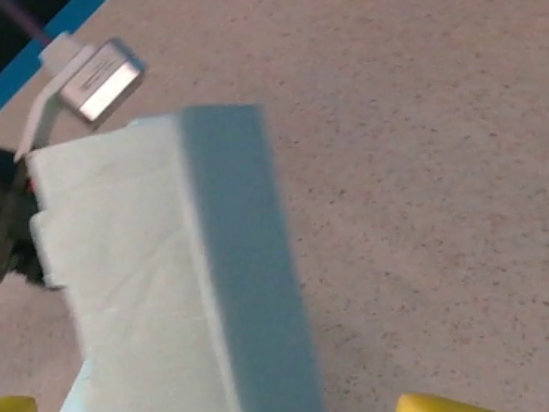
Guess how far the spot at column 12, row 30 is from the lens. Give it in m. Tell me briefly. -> The z-distance from the camera to the spot at column 12, row 30 is 0.725 metres.
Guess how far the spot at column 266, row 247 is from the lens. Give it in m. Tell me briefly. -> The z-distance from the camera to the spot at column 266, row 247 is 0.170 metres.
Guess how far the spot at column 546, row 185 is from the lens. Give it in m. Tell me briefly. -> The z-distance from the camera to the spot at column 546, row 185 is 0.436 metres.
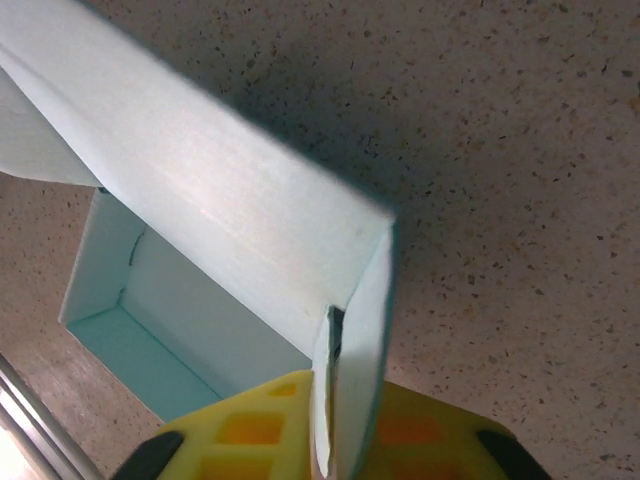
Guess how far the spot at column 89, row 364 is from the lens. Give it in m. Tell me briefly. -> The z-distance from the camera to the spot at column 89, row 364 is 0.312 metres.
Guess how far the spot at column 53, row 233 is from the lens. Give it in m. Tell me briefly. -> The z-distance from the camera to the spot at column 53, row 233 is 0.295 metres.
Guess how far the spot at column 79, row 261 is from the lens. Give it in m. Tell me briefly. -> The z-distance from the camera to the spot at column 79, row 261 is 0.228 metres.
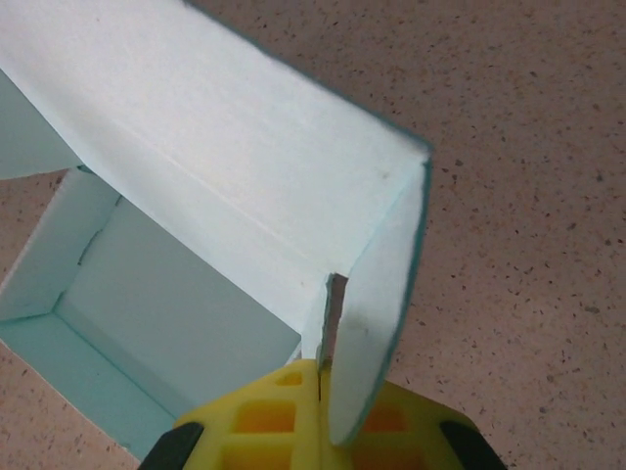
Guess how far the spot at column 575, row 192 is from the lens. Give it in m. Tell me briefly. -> The z-distance from the camera to the spot at column 575, row 192 is 0.216 metres.
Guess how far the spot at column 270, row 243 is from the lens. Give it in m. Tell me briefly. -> The z-distance from the camera to the spot at column 270, row 243 is 0.124 metres.
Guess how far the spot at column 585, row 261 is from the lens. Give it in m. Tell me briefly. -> The z-distance from the camera to the spot at column 585, row 261 is 0.211 metres.
